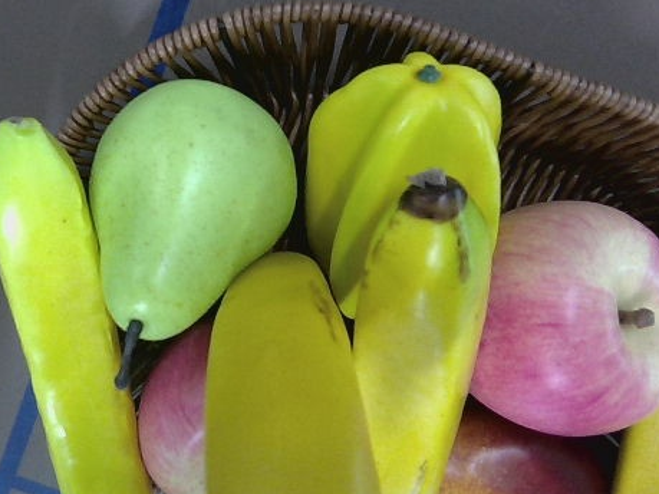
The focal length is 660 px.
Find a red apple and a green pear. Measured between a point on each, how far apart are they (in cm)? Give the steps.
Red apple: pixel (580, 355), depth ≈ 20.3 cm
Green pear: pixel (191, 183), depth ≈ 21.2 cm
Offset across the image ≈ 13.1 cm
Depth offset = 21.2 - 20.3 = 0.9 cm
Distance = sqrt(offset across the image^2 + depth offset^2) = sqrt(13.1^2 + 0.9^2) = 13.1 cm
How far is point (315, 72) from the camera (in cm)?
26.5
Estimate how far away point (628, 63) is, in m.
0.304
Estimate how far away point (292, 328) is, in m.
0.167
